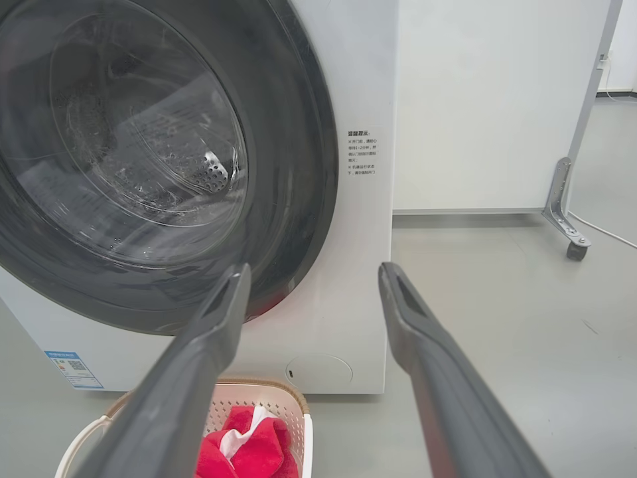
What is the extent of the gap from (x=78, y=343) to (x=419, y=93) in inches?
37.97

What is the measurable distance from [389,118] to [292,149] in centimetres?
10.5

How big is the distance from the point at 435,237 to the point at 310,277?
0.787 meters

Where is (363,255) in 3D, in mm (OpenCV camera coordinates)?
(59, 22, 431)

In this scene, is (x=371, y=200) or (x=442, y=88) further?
(x=442, y=88)

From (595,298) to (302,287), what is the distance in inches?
30.93

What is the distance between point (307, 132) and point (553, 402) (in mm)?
628

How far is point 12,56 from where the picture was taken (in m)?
0.349

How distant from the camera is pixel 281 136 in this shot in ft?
1.149

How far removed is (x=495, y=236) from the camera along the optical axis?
1.085 m

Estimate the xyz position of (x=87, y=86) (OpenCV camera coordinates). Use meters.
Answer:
(-0.265, -0.174, 0.385)

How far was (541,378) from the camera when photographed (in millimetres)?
596

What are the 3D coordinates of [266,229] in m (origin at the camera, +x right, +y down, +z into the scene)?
(-0.064, -0.012, 0.402)

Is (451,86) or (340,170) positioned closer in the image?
(340,170)

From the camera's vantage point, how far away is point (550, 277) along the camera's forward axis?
86.5 centimetres

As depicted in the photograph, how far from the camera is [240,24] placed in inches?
11.82

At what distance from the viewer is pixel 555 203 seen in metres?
1.023

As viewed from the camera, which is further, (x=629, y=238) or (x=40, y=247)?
(x=629, y=238)

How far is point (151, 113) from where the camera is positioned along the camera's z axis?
396 millimetres

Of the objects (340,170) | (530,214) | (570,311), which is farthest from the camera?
(530,214)

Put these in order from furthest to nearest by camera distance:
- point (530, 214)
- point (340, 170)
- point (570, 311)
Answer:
point (530, 214)
point (570, 311)
point (340, 170)

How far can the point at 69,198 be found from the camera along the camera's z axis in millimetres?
445

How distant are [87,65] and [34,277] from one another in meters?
0.292
